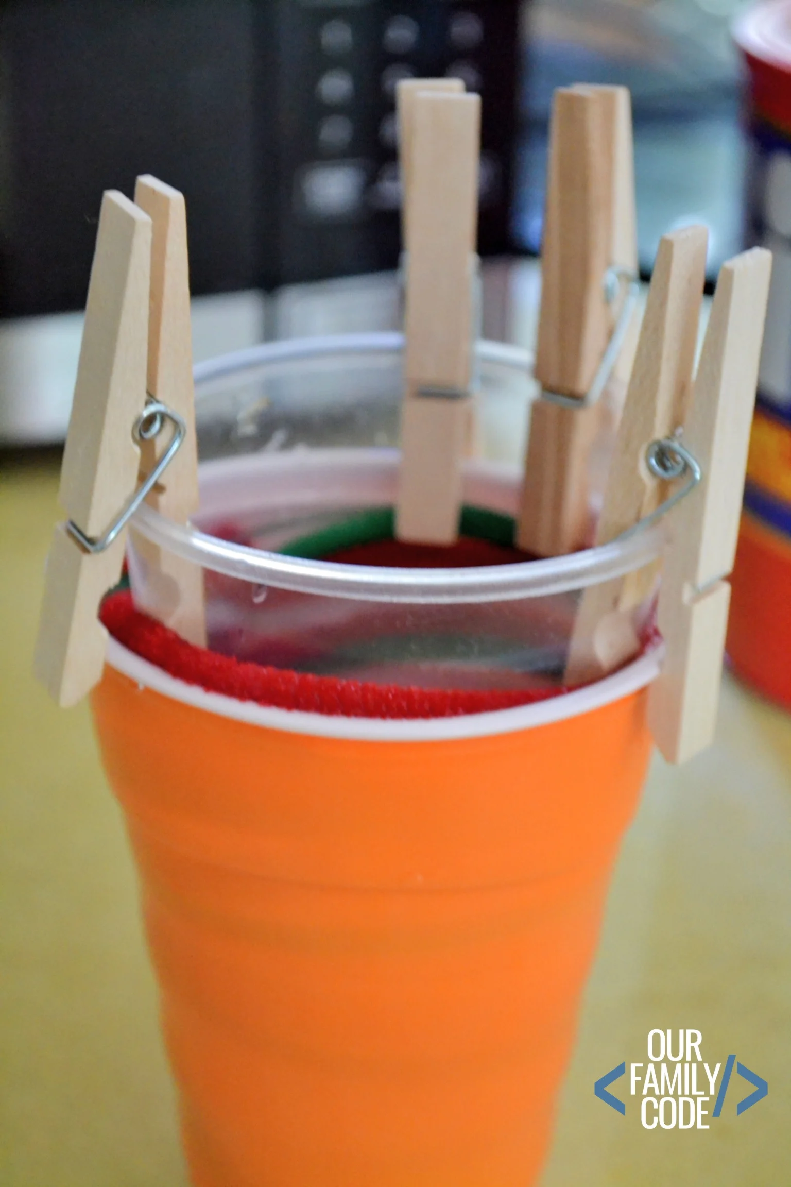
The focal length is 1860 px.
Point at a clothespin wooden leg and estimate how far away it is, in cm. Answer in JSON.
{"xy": [709, 512], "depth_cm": 28.6}
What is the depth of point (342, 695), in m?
0.287
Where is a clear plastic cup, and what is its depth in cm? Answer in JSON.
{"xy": [343, 497], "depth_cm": 38.3}
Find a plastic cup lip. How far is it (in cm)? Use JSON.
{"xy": [396, 727], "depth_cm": 28.2}
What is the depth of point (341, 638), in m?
0.311
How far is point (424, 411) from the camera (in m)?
0.370
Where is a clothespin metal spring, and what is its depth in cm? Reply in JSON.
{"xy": [139, 434], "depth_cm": 28.1}
